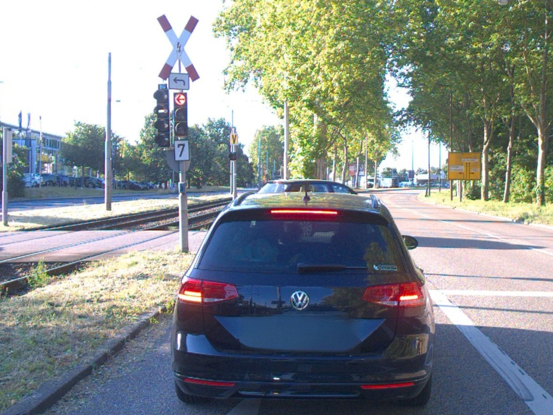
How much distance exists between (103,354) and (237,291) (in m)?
2.54

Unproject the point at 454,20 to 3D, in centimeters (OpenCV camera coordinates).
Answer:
(1064, -1067, 4665)

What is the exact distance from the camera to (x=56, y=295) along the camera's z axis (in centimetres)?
1019

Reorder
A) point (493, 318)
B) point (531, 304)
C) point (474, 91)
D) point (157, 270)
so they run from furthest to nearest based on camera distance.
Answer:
point (474, 91)
point (157, 270)
point (531, 304)
point (493, 318)

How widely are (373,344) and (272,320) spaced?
61 centimetres

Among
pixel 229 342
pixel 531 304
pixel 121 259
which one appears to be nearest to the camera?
pixel 229 342

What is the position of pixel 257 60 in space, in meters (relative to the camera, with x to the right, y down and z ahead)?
(-1.23, -9.35, 52.90)

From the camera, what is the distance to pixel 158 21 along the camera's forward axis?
50.9 feet

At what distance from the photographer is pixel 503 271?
47.3 feet

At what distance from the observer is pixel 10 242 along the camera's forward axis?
21518 mm

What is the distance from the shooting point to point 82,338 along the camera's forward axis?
288 inches

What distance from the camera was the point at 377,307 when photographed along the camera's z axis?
4721 millimetres

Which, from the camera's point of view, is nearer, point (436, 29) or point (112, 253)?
point (112, 253)

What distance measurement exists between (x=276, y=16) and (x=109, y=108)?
10.5 meters

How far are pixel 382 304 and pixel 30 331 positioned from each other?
3.94 metres

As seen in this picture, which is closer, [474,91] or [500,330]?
[500,330]

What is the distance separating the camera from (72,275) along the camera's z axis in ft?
43.1

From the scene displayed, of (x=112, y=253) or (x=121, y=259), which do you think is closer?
(x=121, y=259)

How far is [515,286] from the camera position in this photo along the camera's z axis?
40.2ft

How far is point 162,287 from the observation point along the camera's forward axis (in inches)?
428

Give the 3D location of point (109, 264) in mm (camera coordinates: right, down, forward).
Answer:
(-2944, 957, 14383)

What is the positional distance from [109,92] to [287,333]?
132ft

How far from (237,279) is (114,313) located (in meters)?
4.26
